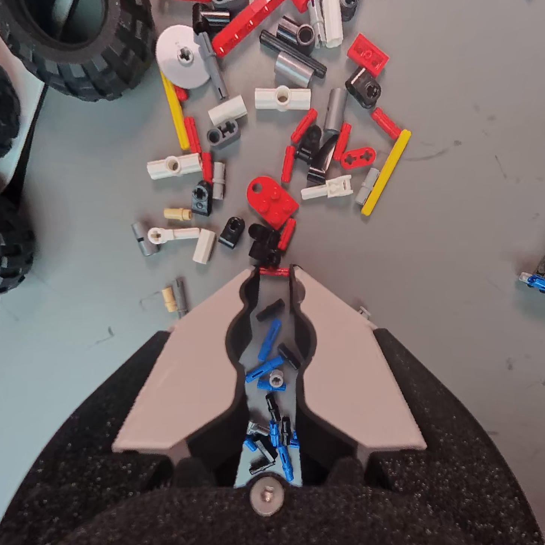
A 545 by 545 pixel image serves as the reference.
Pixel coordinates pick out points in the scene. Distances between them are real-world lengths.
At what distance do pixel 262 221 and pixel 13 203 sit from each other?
124 mm

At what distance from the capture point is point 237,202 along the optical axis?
15.2cm

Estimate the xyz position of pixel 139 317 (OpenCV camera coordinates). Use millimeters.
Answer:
(-71, 25, 163)

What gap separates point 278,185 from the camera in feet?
0.480

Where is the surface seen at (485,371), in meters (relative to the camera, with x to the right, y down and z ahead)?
(0.116, 0.055, 0.156)

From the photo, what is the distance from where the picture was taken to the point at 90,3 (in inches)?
5.65

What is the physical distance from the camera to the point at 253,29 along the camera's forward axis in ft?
0.454

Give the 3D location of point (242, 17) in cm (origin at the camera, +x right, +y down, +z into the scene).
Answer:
(-1.2, -10.2, 13.4)

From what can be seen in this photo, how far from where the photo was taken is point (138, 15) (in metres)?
0.125

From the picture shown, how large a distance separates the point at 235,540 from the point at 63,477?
0.120 feet

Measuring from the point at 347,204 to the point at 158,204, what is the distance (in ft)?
0.302

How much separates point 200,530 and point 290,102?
148 millimetres

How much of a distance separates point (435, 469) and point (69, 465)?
0.072m

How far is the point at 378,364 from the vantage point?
0.081m

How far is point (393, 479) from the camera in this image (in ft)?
0.177

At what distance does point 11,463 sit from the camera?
0.179 m

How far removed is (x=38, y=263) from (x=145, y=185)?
7.1cm

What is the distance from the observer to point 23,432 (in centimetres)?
17.5
